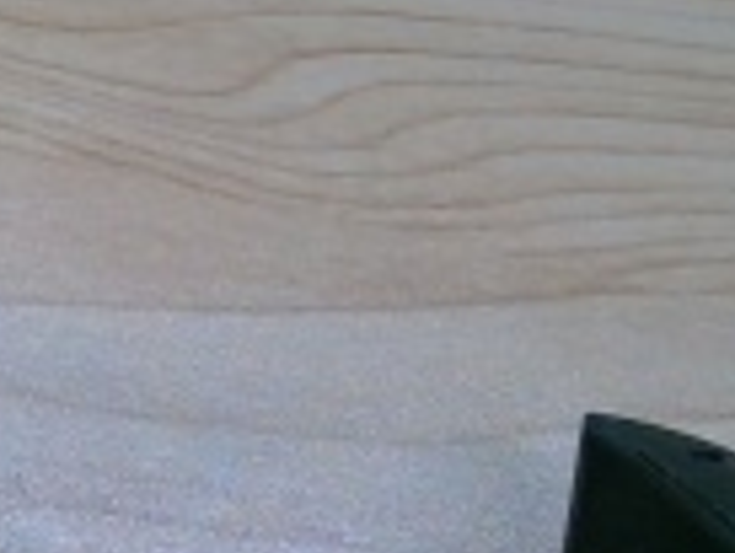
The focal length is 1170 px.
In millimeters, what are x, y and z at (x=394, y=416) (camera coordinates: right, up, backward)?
(2, -14, -121)

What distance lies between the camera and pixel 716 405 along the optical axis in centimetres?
12.9

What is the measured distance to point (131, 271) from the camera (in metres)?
0.12

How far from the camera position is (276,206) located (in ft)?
0.44

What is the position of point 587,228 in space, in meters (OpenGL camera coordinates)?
(0.024, 0.005, -0.140)

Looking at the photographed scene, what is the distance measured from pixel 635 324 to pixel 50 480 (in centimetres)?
6.4

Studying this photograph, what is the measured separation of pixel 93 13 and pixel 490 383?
69mm

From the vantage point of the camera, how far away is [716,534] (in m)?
0.08

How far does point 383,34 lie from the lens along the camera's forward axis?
0.15 meters

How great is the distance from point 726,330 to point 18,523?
0.08 meters

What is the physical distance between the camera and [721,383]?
0.13 metres

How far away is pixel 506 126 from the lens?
0.485 ft

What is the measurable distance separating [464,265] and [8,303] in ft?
0.16

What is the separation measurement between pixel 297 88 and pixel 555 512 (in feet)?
0.20

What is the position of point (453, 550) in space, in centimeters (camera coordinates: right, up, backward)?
(0.8, -2.6, -11.3)

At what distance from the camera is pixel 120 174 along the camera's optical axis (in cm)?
13.3

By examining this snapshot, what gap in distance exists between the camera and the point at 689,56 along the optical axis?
0.16 m
